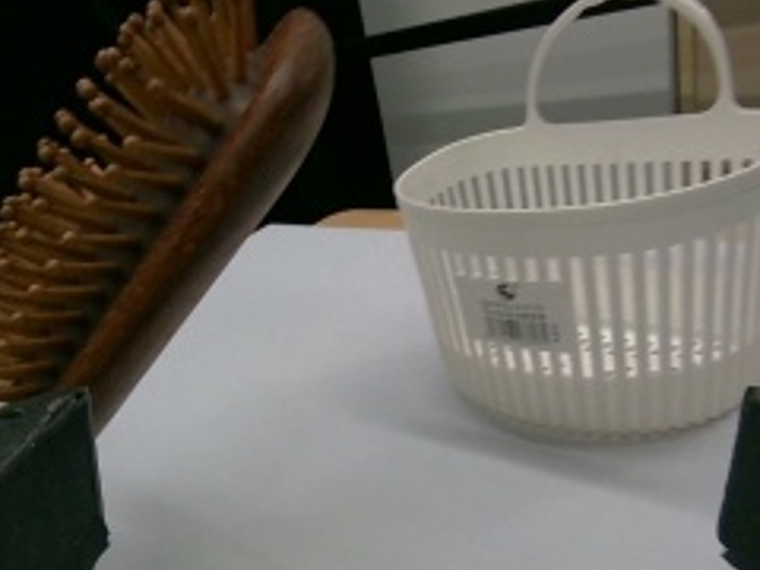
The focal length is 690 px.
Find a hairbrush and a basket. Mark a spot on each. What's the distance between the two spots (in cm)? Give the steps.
Hairbrush: pixel (188, 182), depth ≈ 13.4 cm
Basket: pixel (603, 292), depth ≈ 23.9 cm
Gap in the image plane ≈ 12.0 cm
Depth gap = 23.9 − 13.4 = 10.5 cm
Total distance = √(gap in the image plane² + depth gap²) = √(12.0² + 10.5²) = 15.9 cm
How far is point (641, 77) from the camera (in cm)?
132.3
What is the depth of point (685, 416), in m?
0.264
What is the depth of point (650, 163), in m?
0.306
